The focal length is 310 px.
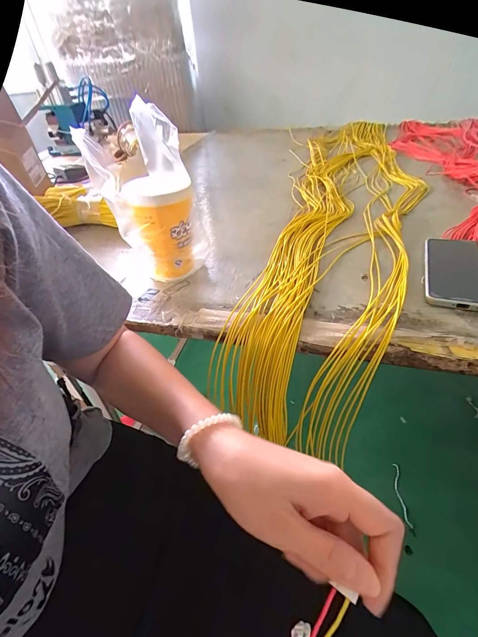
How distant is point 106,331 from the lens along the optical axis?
299 mm

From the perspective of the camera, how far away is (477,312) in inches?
13.81

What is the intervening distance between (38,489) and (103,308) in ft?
0.512

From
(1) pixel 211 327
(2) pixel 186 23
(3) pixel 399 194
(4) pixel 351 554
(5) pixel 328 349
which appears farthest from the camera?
(2) pixel 186 23

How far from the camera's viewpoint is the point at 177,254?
0.426 m

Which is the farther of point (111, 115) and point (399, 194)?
point (111, 115)

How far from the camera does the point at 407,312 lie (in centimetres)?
36.4

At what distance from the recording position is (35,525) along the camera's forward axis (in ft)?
0.624

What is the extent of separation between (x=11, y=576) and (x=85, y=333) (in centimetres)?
17.0

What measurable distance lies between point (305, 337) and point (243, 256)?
0.222m

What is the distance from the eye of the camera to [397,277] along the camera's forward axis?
412 mm

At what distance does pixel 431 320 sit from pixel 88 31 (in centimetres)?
167.4

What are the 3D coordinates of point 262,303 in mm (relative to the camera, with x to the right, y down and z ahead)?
(28, -18, 370)

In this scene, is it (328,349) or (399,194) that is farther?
(399,194)

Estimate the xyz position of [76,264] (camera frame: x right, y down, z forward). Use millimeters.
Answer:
(-142, -47, 270)

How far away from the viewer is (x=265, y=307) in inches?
14.85

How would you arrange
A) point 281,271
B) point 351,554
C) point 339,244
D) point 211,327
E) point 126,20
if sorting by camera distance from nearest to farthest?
point 351,554 → point 211,327 → point 281,271 → point 339,244 → point 126,20

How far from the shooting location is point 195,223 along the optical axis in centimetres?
44.5

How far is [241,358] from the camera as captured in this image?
0.348 metres

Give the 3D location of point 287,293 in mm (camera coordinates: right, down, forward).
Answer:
(59, -30, 378)

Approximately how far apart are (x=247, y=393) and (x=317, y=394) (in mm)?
77

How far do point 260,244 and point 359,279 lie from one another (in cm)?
17.9
